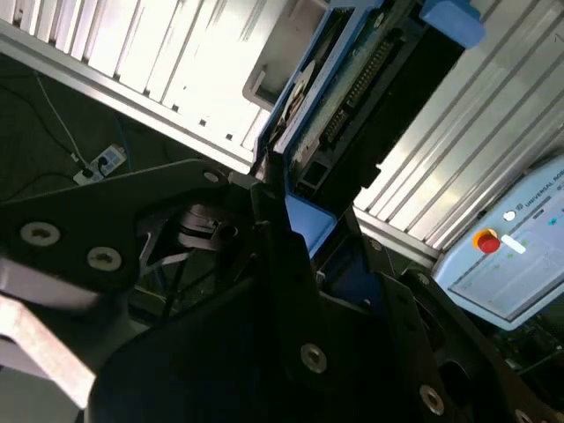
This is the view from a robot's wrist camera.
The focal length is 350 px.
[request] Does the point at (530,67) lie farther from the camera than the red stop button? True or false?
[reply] False.
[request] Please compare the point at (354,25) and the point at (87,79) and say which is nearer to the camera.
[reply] The point at (354,25).
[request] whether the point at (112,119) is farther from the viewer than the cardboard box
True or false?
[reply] No cardboard box in this image.
